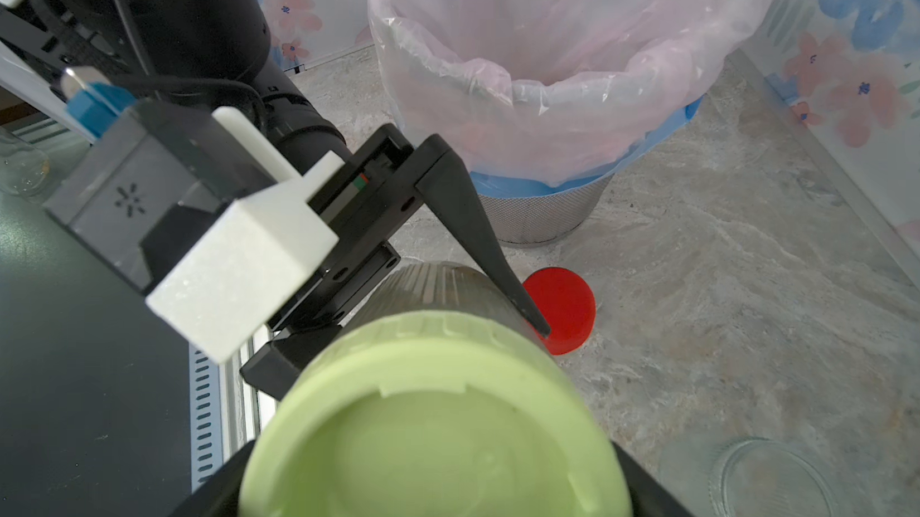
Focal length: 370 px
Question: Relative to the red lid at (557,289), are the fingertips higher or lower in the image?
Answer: lower

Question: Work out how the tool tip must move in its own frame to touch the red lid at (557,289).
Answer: 105 mm right, 91 mm down, 219 mm forward

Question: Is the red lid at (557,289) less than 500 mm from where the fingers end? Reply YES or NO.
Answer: YES

